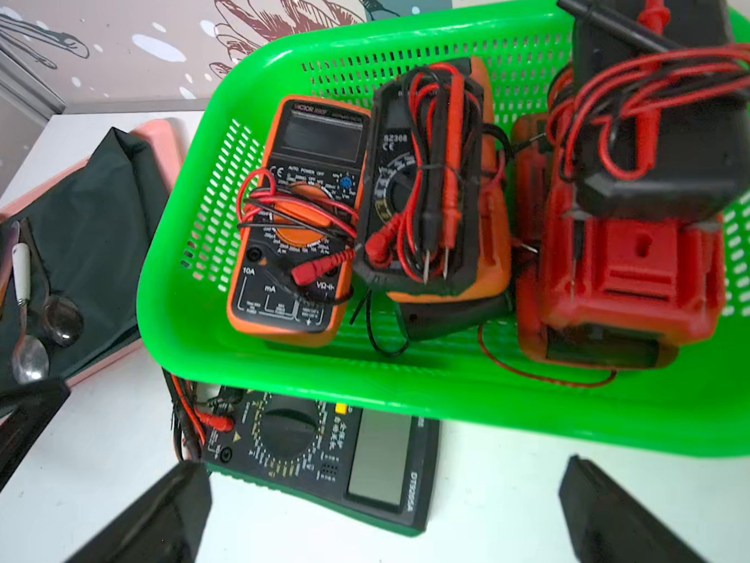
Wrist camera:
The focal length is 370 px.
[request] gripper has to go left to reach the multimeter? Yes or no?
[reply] yes
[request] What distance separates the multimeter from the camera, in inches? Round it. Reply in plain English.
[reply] From the look of it, the multimeter is 10 inches from the camera.
